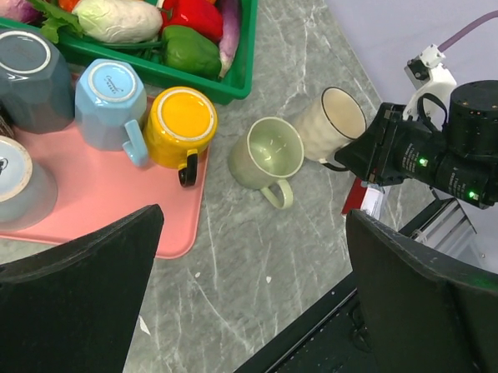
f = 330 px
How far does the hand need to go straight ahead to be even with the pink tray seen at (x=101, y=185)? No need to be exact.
17 cm
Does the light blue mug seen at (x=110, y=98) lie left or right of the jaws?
left
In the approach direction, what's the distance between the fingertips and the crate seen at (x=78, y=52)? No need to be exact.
28 cm
